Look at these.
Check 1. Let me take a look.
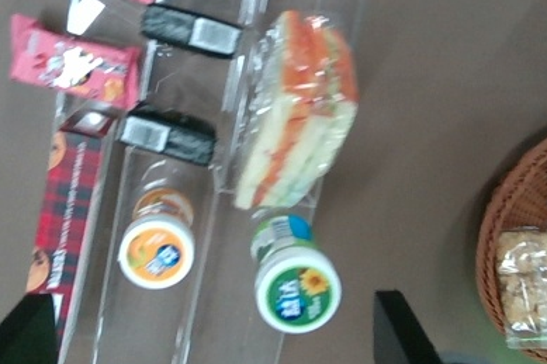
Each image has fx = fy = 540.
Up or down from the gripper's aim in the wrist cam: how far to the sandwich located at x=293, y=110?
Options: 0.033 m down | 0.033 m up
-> 0.033 m up
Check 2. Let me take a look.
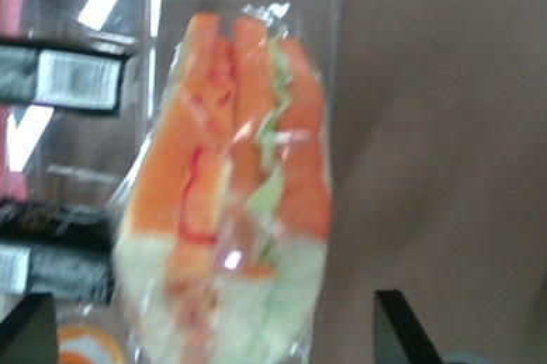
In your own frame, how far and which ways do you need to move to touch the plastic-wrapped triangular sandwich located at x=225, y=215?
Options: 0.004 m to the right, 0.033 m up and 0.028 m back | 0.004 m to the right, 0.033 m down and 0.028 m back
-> 0.004 m to the right, 0.033 m up and 0.028 m back
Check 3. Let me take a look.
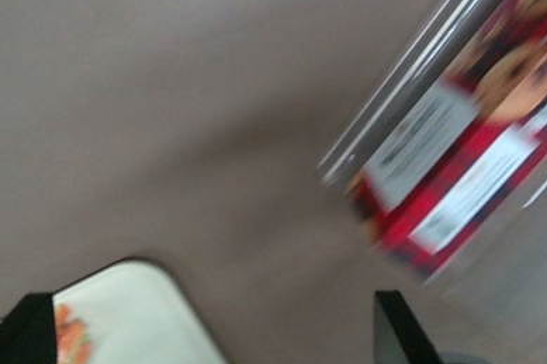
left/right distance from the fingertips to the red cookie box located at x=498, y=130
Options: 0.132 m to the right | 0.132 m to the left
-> 0.132 m to the right
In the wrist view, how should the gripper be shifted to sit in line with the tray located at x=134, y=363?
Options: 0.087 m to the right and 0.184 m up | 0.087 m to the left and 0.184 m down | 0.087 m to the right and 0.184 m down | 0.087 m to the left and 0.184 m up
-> 0.087 m to the left and 0.184 m down
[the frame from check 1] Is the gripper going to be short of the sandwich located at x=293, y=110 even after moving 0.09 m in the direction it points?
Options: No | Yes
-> Yes
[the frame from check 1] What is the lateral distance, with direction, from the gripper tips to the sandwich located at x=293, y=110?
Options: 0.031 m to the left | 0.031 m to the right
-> 0.031 m to the right
